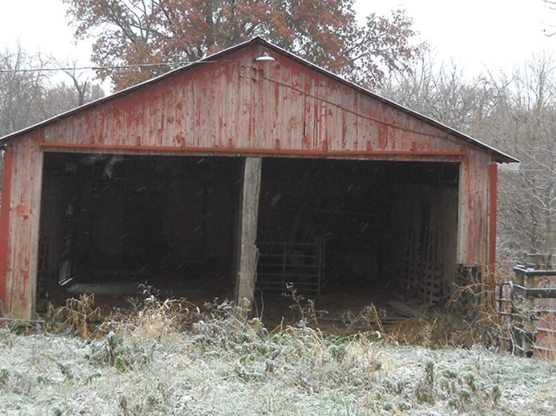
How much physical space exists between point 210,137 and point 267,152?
915 millimetres

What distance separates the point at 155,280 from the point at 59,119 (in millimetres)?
7245

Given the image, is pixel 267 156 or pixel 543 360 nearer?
pixel 543 360

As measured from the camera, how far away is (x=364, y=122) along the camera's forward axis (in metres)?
11.1

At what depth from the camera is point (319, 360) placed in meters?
7.03

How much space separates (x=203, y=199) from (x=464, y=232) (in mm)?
8904

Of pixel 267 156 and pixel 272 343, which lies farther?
pixel 267 156

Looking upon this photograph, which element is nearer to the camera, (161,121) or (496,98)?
(161,121)

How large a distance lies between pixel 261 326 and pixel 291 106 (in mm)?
4005

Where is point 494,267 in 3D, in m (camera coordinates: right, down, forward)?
(3.21, 0.88, 10.71)

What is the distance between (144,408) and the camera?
5.64 m

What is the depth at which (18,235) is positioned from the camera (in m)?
10.8

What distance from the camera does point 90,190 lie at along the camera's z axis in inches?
662

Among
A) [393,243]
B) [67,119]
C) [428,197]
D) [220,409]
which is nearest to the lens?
[220,409]

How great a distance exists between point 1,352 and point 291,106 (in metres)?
5.60

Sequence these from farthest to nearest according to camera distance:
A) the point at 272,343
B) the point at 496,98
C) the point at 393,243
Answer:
the point at 496,98
the point at 393,243
the point at 272,343

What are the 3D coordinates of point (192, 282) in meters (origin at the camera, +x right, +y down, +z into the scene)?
(-2.02, 1.77, 16.82)

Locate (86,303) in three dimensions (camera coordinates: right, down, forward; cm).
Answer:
(-282, 140, 1041)

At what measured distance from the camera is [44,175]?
40.5ft

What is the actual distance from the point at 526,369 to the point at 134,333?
14.3 feet

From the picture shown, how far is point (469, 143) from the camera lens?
11.2 meters

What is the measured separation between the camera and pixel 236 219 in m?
15.1

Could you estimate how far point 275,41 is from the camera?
79.5ft
